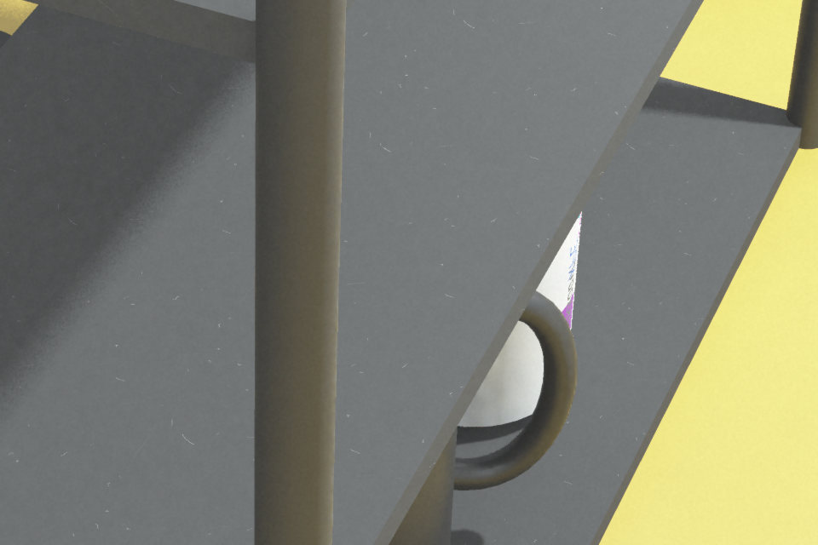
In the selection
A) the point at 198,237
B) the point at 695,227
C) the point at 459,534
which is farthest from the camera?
the point at 695,227

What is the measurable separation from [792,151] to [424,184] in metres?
0.330

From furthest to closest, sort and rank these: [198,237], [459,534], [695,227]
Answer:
1. [695,227]
2. [459,534]
3. [198,237]

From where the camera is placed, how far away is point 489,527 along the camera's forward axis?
94.2cm

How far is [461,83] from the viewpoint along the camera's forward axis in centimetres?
82.7

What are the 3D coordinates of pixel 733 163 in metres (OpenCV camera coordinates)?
(0.114, -0.039, 1.085)

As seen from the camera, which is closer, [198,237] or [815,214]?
[198,237]

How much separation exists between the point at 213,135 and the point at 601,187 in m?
0.291

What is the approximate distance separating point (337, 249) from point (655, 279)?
0.466 meters

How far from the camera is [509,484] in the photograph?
0.957 metres

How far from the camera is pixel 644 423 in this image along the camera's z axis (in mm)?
980

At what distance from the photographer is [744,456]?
0.984m

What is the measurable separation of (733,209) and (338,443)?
1.227 ft

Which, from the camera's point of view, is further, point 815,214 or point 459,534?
point 815,214

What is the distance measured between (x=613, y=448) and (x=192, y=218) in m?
0.236

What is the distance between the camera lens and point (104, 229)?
775 mm

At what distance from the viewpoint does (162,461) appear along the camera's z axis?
712 millimetres

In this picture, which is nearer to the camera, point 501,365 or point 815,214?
point 501,365

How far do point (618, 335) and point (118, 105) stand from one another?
0.833 ft

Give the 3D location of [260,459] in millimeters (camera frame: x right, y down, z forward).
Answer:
(-30, 37, 611)

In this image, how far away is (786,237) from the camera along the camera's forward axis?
106.9 centimetres

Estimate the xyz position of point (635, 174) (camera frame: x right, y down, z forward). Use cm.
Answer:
(7.9, -3.4, 107.8)

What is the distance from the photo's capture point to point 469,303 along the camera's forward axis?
0.758 m
